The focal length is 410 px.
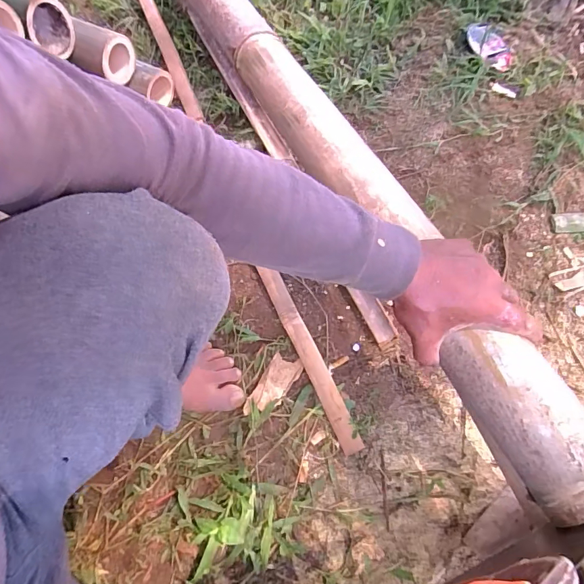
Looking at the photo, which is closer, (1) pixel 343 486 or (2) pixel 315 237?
(2) pixel 315 237

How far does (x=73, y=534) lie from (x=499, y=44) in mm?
1185

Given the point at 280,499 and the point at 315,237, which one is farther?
the point at 280,499

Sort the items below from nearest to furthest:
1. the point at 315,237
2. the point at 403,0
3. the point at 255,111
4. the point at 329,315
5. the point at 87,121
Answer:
the point at 87,121, the point at 315,237, the point at 329,315, the point at 255,111, the point at 403,0

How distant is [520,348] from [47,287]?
1.215ft

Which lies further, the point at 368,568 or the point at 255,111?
the point at 255,111

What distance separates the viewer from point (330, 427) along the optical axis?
57.1 cm

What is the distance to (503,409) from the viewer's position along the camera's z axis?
0.36m

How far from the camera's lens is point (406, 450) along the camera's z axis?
1.854 feet

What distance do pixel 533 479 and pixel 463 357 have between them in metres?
0.11

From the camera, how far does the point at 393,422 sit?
1.904 feet

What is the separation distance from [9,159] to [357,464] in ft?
1.68

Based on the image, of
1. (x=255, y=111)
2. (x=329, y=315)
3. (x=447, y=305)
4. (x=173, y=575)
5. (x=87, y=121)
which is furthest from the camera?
(x=255, y=111)

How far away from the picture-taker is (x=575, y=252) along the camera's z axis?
70.5 centimetres

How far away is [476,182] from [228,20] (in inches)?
20.15

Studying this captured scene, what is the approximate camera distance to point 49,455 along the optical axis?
10.29 inches

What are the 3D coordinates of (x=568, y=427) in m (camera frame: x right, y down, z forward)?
(0.226, 0.111, 0.334)

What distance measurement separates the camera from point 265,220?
0.32 m

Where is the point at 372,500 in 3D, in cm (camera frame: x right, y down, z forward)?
(10.5, 27.4, 53.8)

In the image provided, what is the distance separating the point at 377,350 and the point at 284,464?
211 millimetres

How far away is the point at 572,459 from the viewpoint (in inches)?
12.79

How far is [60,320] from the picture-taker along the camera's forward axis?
197mm

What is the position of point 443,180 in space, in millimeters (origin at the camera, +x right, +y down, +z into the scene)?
(279, -206, 751)
